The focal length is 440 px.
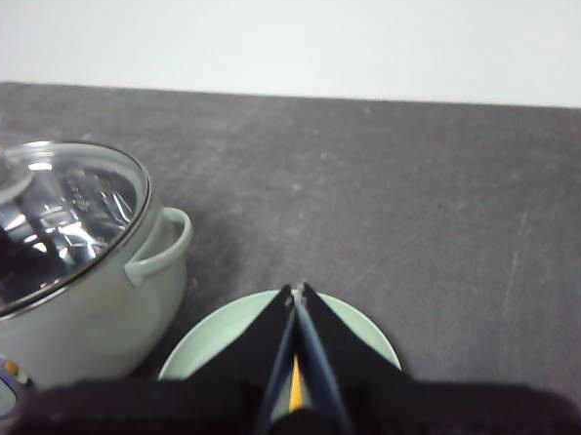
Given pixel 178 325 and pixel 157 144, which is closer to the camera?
pixel 178 325

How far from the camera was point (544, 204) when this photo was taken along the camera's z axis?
1.691ft

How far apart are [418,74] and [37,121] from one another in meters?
0.693

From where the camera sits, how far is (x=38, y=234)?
44.0cm

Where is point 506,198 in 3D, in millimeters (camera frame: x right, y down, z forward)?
(261, -23, 531)

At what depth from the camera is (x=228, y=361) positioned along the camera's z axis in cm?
8.5

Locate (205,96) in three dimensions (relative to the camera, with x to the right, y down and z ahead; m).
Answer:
(-0.163, -0.234, 0.847)

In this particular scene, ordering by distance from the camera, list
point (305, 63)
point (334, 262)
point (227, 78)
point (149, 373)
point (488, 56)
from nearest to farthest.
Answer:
point (149, 373), point (334, 262), point (488, 56), point (305, 63), point (227, 78)

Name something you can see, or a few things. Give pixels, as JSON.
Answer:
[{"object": "plate", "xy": [212, 343]}, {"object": "steamer", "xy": [69, 271]}]

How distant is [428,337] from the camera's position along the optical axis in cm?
39.9

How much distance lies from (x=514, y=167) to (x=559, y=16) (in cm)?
23.1

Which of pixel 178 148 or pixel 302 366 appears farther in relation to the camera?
pixel 178 148

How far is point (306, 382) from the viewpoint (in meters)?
0.107

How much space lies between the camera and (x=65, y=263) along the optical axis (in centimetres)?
45.9

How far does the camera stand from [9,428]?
358 mm

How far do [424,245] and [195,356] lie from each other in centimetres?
26.6

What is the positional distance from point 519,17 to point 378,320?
19.55 inches

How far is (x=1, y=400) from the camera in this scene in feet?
1.003
